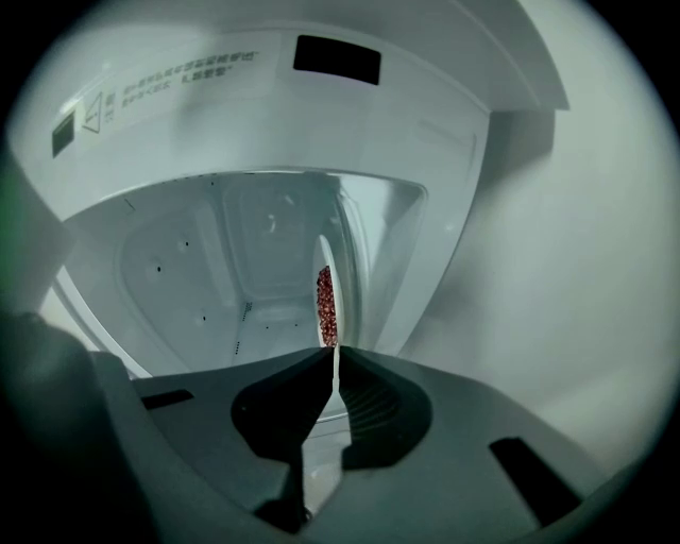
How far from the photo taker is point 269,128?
0.096 feet

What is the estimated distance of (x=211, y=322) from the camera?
221 mm

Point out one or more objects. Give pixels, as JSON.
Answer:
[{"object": "red food", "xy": [326, 303]}]

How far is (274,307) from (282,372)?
0.33 meters

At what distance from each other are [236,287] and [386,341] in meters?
0.33

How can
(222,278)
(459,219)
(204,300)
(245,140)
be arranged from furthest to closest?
(222,278), (204,300), (459,219), (245,140)

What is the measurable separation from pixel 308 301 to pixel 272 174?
27.2 cm

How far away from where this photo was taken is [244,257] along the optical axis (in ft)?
0.98

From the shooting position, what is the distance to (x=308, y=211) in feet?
0.89

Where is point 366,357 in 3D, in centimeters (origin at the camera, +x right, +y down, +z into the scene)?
(1.5, 5.0, 8.6)

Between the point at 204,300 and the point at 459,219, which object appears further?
the point at 204,300

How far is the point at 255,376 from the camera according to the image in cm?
5.8

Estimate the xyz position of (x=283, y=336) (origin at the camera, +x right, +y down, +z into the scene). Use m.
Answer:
(-0.122, 0.141, 0.319)

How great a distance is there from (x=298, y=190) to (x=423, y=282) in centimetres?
24.9

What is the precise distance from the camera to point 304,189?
24.8 centimetres

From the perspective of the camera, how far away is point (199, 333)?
18.3 cm

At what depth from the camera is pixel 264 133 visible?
30 mm

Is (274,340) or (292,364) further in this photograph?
(274,340)
